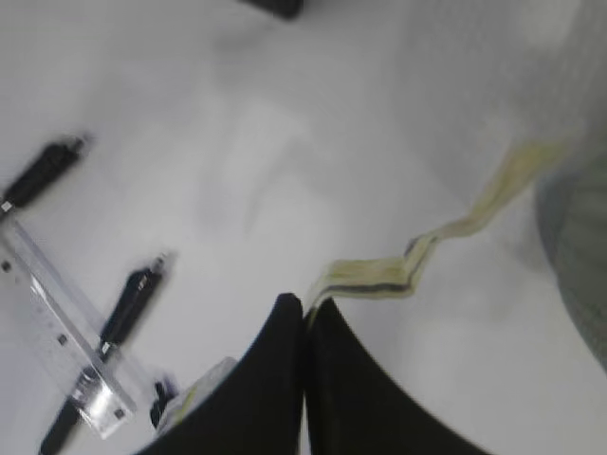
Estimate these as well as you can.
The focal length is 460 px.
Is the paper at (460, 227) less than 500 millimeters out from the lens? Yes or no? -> Yes.
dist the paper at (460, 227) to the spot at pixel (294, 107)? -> Around 10.1 centimeters, point to point.
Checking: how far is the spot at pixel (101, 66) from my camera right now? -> The camera is 25.1 centimeters from the spot at pixel (101, 66).
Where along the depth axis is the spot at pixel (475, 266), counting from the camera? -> Roughly 22.7 centimeters.
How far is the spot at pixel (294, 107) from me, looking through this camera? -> I'd say 23.5 centimeters.
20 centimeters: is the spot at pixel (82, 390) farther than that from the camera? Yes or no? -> Yes.
